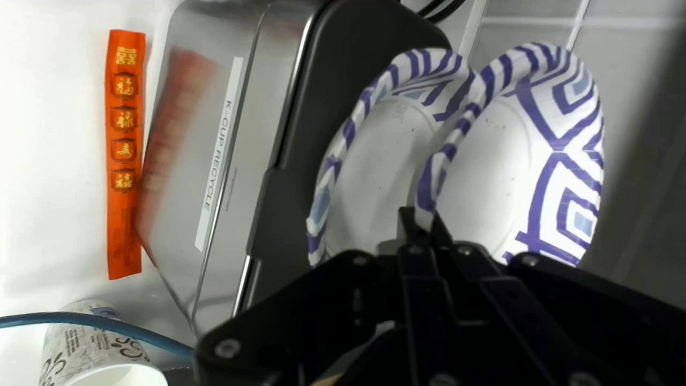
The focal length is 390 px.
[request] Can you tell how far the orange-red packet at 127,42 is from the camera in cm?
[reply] approx. 31.2 cm
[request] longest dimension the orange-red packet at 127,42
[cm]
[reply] approx. 22.2 cm
